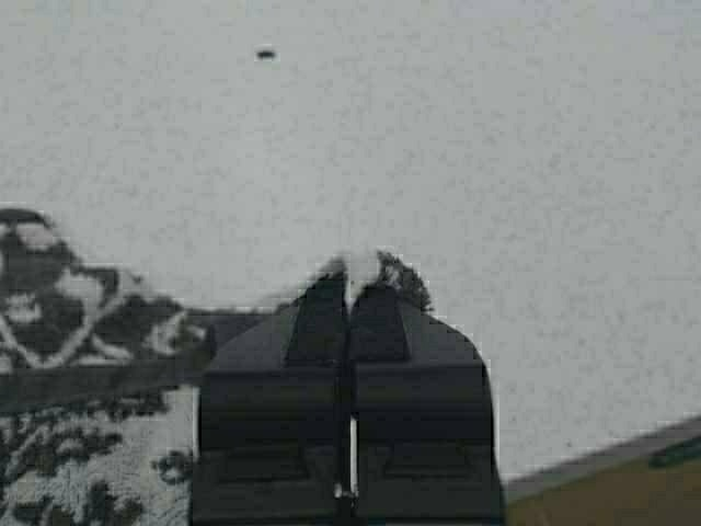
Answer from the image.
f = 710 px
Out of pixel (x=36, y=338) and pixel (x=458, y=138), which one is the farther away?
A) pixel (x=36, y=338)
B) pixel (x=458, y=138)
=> B) pixel (x=458, y=138)
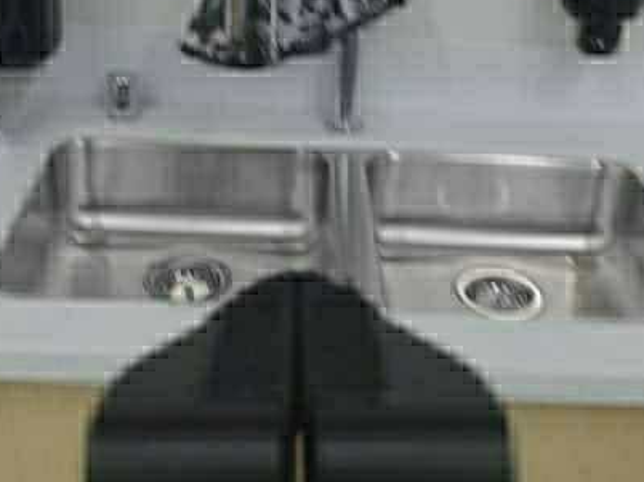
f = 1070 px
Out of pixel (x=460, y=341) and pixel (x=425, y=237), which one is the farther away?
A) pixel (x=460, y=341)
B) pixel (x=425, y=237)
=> B) pixel (x=425, y=237)
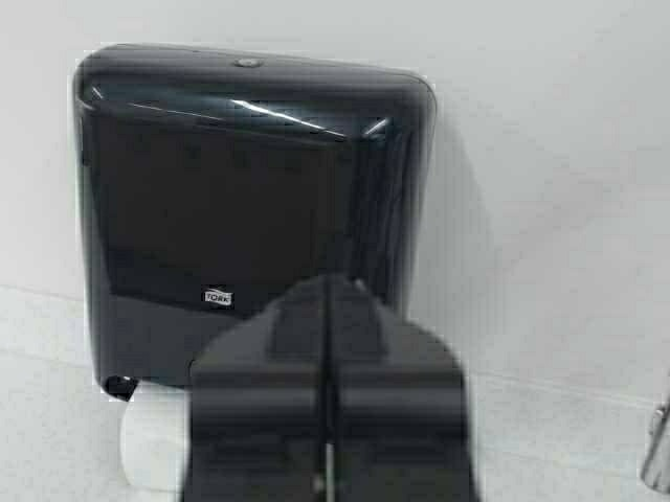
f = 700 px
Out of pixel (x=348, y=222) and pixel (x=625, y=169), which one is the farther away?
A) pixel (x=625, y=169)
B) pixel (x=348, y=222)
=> A) pixel (x=625, y=169)
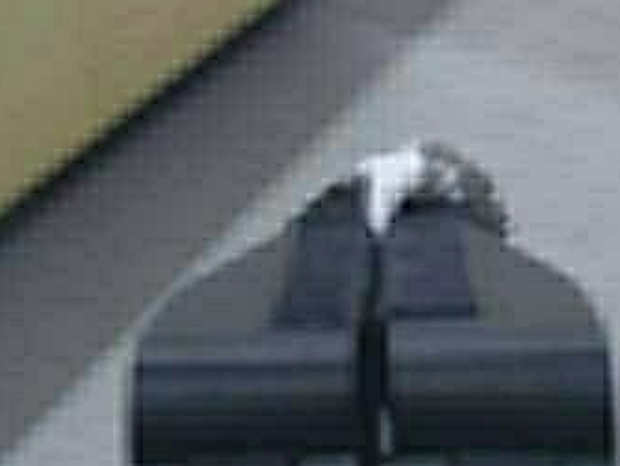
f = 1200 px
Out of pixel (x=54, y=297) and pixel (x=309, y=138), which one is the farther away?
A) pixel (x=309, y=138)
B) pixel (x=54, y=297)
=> A) pixel (x=309, y=138)
